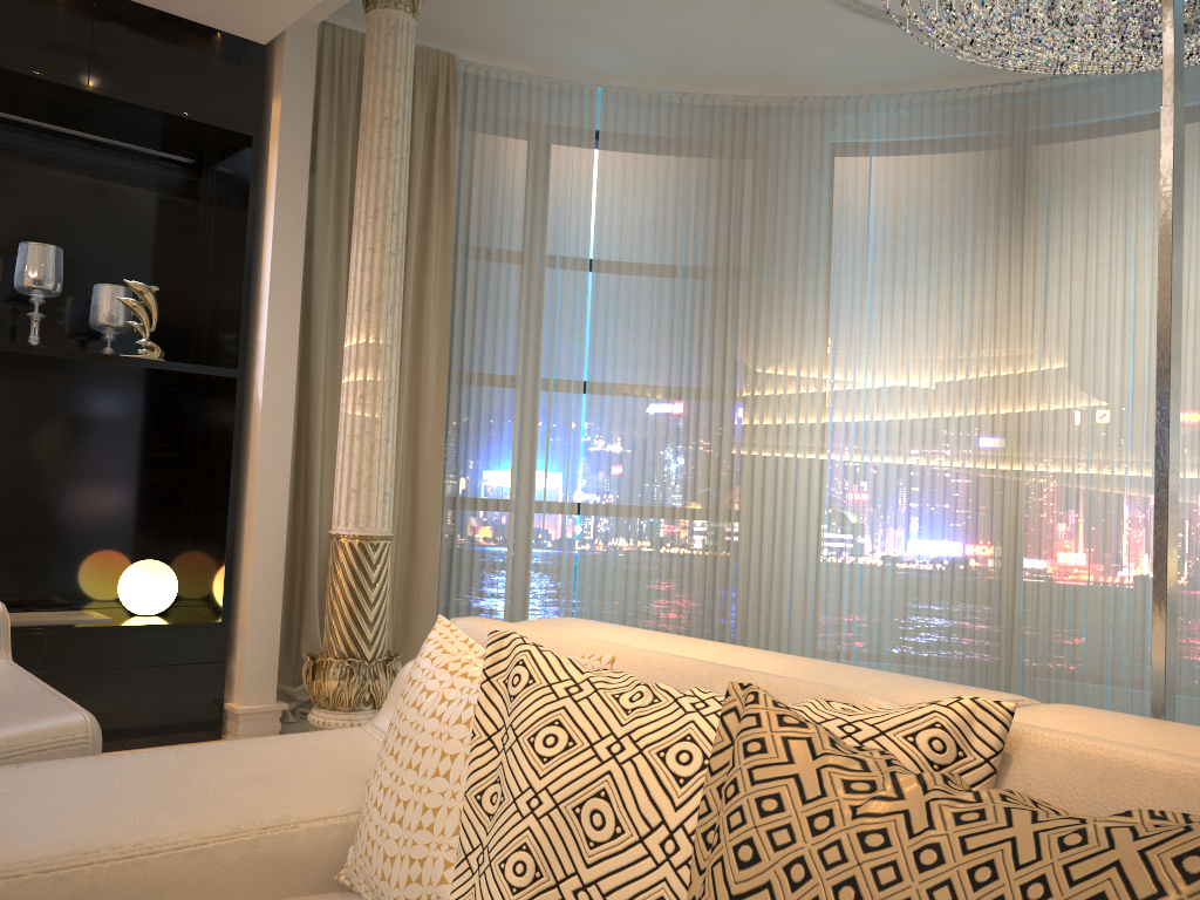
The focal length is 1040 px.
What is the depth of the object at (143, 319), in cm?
386.8
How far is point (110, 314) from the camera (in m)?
3.954
